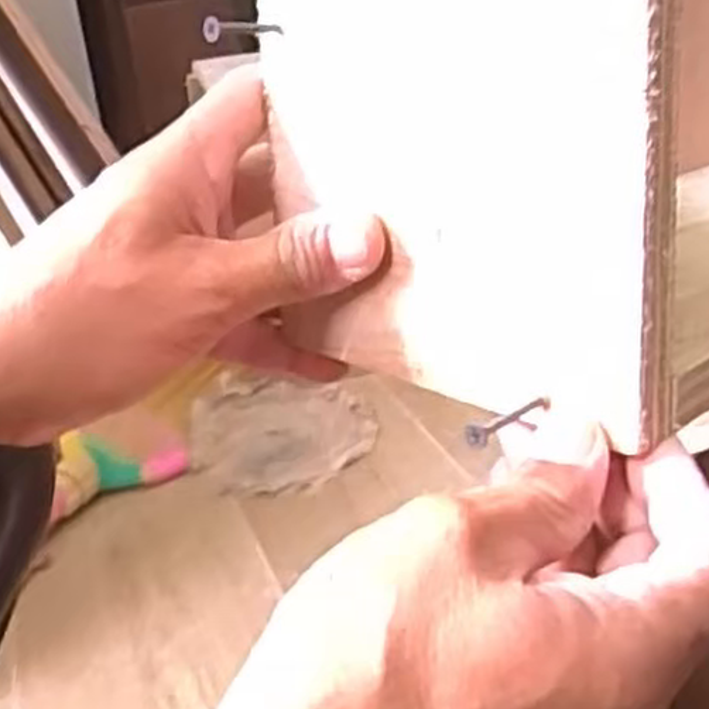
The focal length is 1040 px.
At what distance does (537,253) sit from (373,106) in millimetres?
76

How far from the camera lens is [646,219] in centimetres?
26.6

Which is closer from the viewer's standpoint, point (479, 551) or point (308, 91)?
point (479, 551)

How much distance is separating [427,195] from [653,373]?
3.52 inches

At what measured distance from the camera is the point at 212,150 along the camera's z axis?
341 mm

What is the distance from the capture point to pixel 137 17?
1.629 metres

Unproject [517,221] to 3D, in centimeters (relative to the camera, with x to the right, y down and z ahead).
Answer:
(4.8, -3.9, 30.3)

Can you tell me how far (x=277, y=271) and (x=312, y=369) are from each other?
65 mm

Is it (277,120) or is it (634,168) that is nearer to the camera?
(634,168)

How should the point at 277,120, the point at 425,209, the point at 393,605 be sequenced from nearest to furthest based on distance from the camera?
the point at 393,605 → the point at 425,209 → the point at 277,120

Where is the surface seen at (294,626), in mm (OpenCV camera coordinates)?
(-14, 63, 254)

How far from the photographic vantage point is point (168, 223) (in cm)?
32.4

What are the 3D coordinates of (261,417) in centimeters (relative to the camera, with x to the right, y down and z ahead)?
(-9.0, 6.0, 104.9)

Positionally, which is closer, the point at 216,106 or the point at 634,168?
the point at 634,168

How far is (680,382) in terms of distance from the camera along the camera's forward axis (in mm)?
296

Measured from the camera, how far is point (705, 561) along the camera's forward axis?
261 mm

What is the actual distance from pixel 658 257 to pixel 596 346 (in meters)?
0.032

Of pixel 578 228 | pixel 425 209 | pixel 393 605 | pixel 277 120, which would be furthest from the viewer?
pixel 277 120

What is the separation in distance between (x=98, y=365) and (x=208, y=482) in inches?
26.82

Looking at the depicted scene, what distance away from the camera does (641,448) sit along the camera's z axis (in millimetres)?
290

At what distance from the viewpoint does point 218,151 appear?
1.130ft

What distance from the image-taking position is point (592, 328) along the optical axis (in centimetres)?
29.0

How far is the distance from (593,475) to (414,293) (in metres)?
0.083
